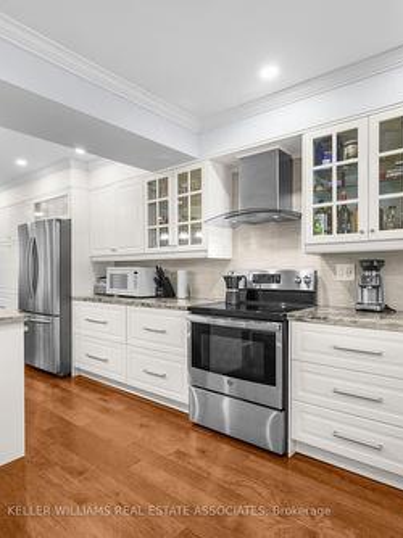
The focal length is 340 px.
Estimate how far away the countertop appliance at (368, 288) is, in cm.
230.1
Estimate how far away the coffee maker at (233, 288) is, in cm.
284.8
